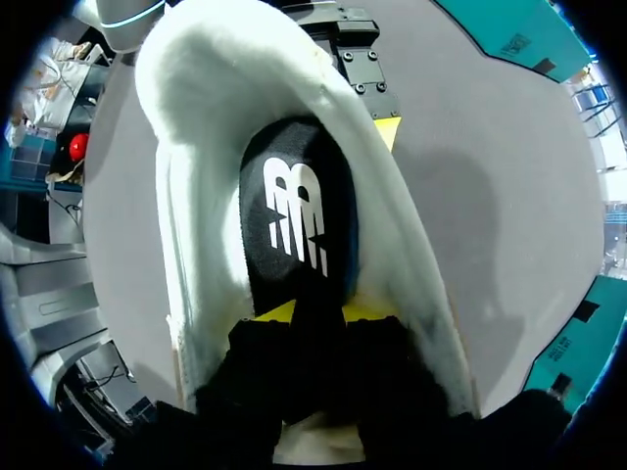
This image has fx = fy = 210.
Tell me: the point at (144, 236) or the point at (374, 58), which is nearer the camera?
the point at (374, 58)
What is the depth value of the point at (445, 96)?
0.124 metres
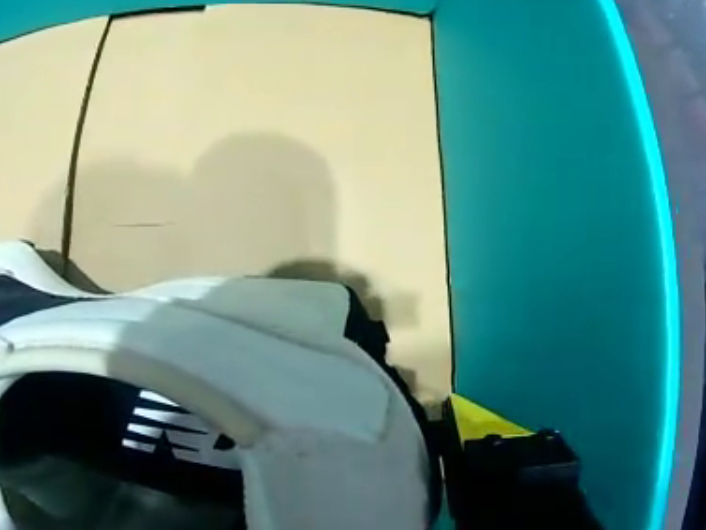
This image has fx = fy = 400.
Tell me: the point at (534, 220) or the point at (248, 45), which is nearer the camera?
the point at (534, 220)
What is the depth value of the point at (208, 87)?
0.193 metres
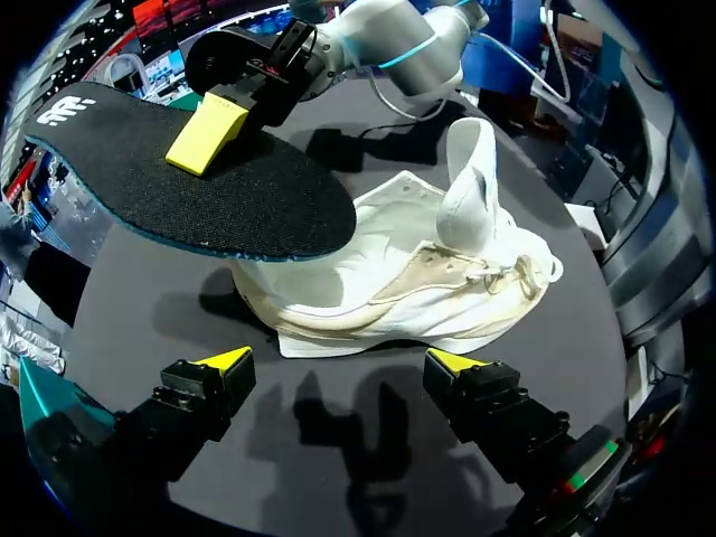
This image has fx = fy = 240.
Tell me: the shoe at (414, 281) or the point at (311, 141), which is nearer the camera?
the shoe at (414, 281)
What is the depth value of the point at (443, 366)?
0.090 metres
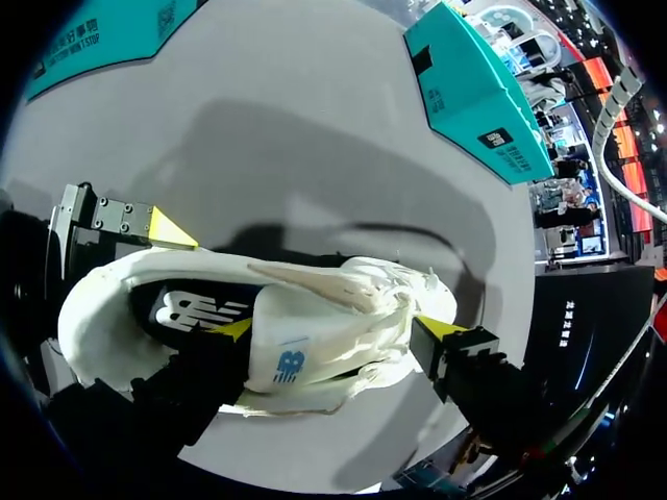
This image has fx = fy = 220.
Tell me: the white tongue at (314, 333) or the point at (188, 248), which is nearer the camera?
the white tongue at (314, 333)
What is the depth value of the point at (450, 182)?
0.295 metres
